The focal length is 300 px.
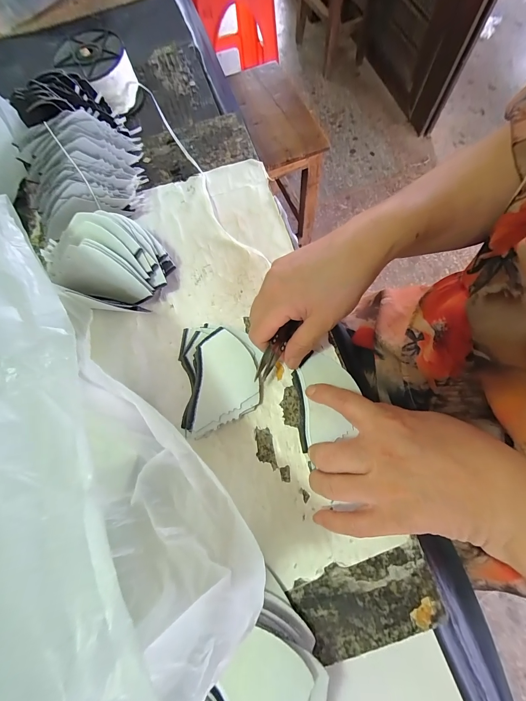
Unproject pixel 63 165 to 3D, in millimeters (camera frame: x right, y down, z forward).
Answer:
(-200, -186, 300)

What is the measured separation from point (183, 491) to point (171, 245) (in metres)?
0.272

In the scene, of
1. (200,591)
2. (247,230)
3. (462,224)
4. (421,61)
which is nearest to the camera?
(200,591)

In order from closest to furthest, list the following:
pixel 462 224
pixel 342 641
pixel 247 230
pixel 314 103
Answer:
pixel 342 641 < pixel 462 224 < pixel 247 230 < pixel 314 103

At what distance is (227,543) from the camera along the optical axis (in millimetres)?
166

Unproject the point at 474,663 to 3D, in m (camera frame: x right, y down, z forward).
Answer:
(0.224, 0.332, 0.317)

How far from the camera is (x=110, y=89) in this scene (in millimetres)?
394

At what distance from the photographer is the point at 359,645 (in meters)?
0.227

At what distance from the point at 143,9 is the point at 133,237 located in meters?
0.575

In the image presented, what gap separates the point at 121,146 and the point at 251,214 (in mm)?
173

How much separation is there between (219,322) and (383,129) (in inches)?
60.87

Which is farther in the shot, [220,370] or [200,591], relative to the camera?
[220,370]

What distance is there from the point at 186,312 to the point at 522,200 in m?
0.308

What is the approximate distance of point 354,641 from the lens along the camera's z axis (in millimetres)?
228

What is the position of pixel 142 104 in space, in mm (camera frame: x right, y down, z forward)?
(-174, -355, 432)

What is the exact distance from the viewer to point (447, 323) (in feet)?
1.061

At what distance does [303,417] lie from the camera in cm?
28.1

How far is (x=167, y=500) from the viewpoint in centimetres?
18.8

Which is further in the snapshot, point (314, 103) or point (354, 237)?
point (314, 103)

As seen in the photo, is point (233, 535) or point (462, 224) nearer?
point (233, 535)

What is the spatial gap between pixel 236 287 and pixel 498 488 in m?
0.270

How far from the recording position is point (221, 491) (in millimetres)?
174

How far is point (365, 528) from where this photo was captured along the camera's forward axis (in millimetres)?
212
